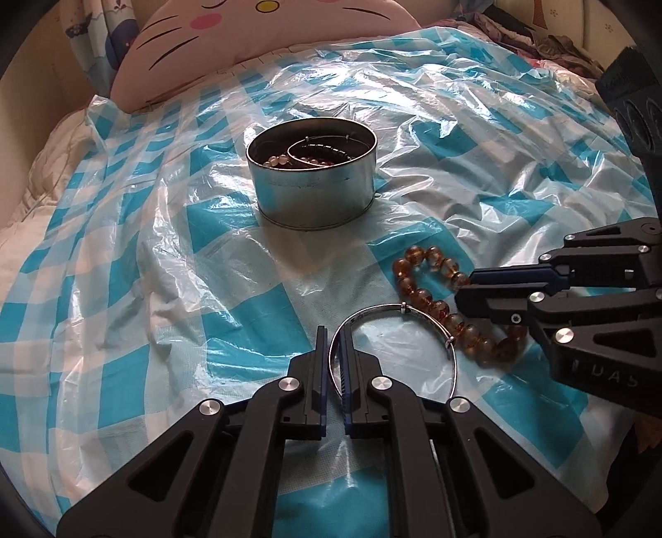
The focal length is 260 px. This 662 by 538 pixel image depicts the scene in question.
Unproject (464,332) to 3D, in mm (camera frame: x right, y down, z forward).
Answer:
(67, 31, 111)

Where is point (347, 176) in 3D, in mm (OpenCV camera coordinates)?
(11, -59, 153)

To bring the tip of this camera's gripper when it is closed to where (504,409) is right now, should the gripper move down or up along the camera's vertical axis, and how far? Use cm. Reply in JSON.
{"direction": "down", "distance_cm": 2.8}

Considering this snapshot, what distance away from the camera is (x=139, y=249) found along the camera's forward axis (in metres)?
0.169

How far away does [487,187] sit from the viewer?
7.36 inches

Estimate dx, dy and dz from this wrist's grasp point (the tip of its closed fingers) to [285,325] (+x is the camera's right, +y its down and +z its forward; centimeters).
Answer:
(-2.3, -0.5, 0.3)

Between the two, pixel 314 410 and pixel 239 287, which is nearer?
pixel 314 410

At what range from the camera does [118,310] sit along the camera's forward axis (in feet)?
0.503

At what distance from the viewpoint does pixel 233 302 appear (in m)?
0.145

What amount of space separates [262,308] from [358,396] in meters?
0.083

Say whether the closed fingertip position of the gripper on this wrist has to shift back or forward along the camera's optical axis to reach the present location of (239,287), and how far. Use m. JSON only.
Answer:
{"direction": "forward", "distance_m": 0.019}

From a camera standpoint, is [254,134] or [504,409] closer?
[504,409]

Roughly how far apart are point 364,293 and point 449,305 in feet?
0.157

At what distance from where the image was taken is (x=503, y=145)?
0.633 ft

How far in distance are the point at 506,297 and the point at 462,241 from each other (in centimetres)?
6.0

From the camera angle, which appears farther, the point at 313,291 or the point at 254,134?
the point at 254,134

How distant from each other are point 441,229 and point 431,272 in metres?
0.036

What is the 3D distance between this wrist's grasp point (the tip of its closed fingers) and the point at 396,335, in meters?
0.035

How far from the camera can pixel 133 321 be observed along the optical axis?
0.475 ft

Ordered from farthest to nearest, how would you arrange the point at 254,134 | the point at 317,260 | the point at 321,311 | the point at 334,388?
the point at 254,134 → the point at 317,260 → the point at 321,311 → the point at 334,388

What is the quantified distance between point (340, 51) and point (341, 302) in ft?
2.401

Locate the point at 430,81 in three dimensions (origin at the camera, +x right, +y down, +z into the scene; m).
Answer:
(0.170, -0.316, 0.318)

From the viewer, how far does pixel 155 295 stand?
5.98 inches

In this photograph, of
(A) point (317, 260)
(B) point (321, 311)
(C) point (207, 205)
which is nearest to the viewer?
(B) point (321, 311)

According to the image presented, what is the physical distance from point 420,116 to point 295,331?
25.6cm

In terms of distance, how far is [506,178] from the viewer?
0.186 metres

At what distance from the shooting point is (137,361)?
0.414 ft
